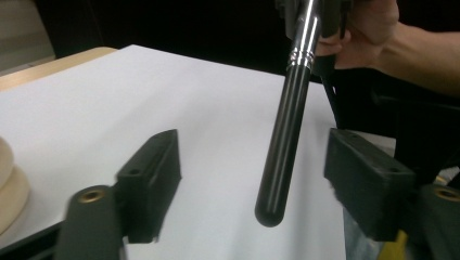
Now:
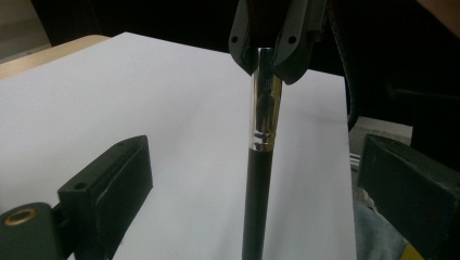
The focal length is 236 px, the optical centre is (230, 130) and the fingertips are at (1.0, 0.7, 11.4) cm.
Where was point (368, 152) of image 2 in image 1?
[340, 126]
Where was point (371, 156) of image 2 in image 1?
[343, 121]
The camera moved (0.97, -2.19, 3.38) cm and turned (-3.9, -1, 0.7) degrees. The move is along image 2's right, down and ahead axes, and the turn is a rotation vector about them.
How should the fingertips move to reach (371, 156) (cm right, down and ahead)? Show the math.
Match in image 1: (343, 121)
Lens distortion: small
Without the rotation = (343, 121) rotated by (3.9, 1, -0.7) degrees = (348, 103)
Parallax in y = 103 - 156 = -53 px
Pixels from centre = 103 - 130 = -27 px
Depth = (focal length × move down - pixels from centre × move ahead) / parallax = (236 × (-2.19) - (-27) × 3.38) / (-53) = (-516.84 - (-91.26)) / (-53) = -425.58 / (-53) = 8.0 cm
Right of the camera = (x - centre x) × depth / focal length = (371 - 230) × 8.0 / 236 = 4.8 cm
Down from the camera = (y - centre y) × depth / focal length = (156 - 130) × 8.0 / 236 = 0.9 cm
From the fingertips = (right, down, depth) - fingertips = (4.8, 0.9, 8.0) - (1.0, 0.7, 11.4) = (3.8, 0.2, -3.4) cm
Between the fingers? maybe
